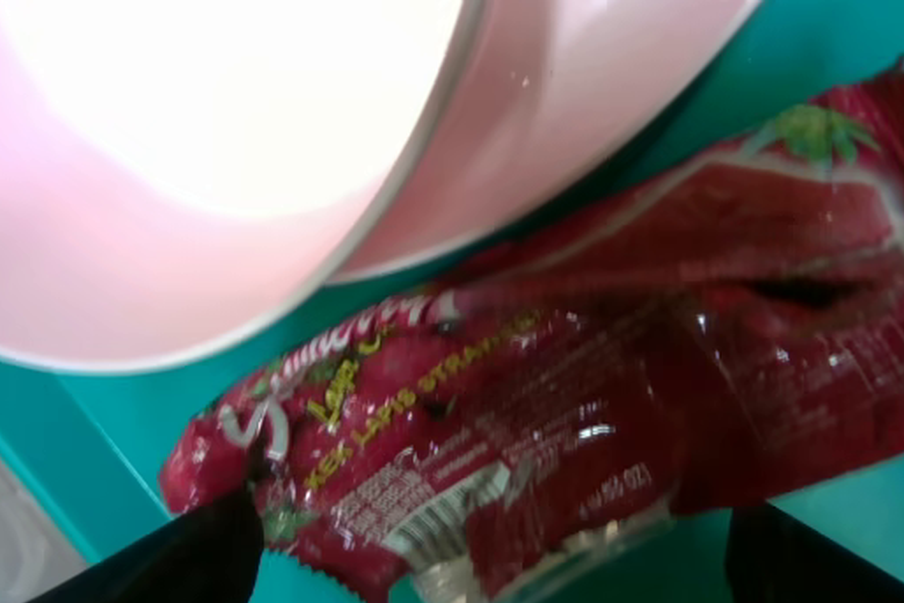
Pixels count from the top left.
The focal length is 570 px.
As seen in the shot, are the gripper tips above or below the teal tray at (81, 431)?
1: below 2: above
1

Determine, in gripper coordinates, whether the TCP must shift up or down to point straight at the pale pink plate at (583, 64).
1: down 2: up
2

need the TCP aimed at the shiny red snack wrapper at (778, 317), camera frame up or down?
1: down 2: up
2

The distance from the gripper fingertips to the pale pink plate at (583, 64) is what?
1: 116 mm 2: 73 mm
2

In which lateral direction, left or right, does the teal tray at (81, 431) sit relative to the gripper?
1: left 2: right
1

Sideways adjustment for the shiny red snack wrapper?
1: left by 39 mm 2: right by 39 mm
2

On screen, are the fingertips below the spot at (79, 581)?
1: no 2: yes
1

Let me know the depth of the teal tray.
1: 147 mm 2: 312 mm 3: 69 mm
1

